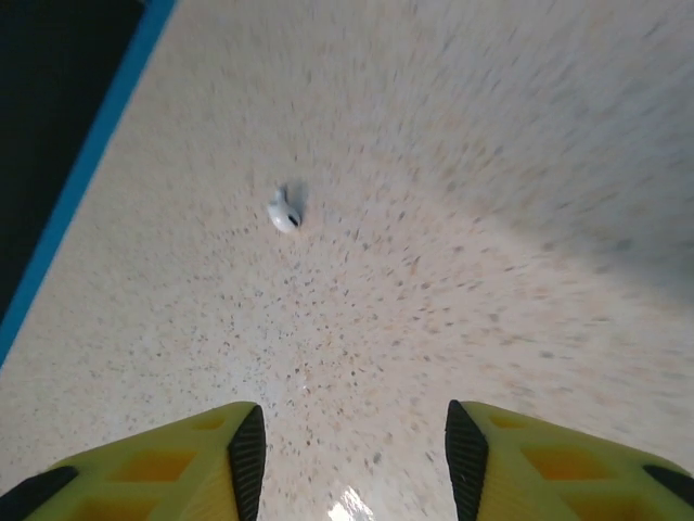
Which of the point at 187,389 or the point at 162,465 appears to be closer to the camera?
the point at 162,465

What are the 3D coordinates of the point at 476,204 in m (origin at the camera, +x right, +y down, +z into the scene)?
(0.061, -0.028, 0.201)

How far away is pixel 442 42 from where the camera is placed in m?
0.229

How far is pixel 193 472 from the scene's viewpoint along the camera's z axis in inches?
2.41

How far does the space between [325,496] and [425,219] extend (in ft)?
0.485

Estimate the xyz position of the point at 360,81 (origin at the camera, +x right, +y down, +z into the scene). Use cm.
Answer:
(0.7, -11.0, 25.6)

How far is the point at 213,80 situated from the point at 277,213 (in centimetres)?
16.6

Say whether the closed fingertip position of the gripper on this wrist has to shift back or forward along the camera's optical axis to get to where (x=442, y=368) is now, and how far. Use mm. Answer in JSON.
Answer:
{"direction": "forward", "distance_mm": 100}

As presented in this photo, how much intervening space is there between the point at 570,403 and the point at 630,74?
0.451 feet

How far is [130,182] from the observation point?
1.251 ft

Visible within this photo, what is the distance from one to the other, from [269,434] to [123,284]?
201 mm

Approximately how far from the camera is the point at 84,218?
1.371ft

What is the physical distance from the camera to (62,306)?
1.327 feet

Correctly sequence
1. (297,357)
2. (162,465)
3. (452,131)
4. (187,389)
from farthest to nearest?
(187,389), (297,357), (452,131), (162,465)

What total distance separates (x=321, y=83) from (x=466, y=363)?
195 millimetres

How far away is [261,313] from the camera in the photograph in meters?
0.261

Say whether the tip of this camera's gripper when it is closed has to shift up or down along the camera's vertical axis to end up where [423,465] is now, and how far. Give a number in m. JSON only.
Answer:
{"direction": "down", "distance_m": 0.055}

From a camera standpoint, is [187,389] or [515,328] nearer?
[515,328]

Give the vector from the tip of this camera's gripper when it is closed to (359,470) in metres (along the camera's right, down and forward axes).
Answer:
(0.004, 0.065, 0.113)

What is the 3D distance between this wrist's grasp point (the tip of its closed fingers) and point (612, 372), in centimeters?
11.8

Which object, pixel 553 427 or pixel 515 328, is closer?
pixel 553 427

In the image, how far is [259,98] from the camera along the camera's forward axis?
0.999ft

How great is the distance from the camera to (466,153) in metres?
0.208

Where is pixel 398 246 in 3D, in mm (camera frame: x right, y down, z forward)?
(26, -9, 219)

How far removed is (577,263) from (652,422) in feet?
0.206

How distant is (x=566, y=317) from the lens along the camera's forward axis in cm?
17.0

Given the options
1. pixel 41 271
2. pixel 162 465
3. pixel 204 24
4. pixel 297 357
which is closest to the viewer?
pixel 162 465
